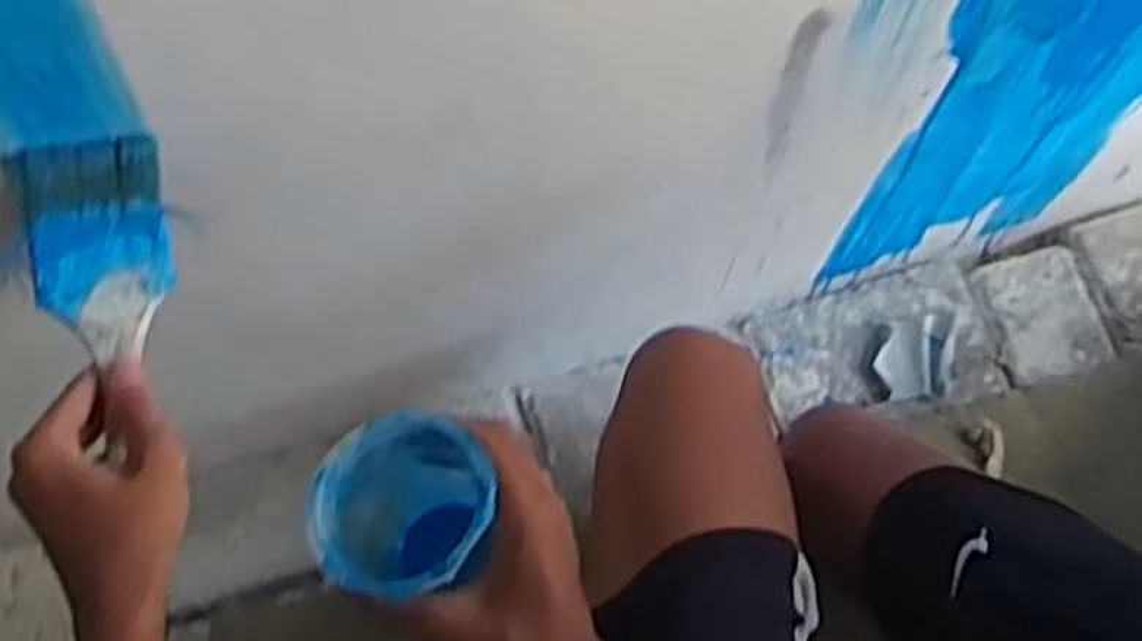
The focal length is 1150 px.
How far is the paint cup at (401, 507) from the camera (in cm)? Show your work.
Endpoints: (400, 411), (399, 603)
True size ≈ 10.4 cm
Size in the image = √((400 - 399)² + (603 - 411)²) = 192 px
Distance from the camera = focal length × true size / size in the image = 1150 × 10.4 / 192 = 62.3 cm
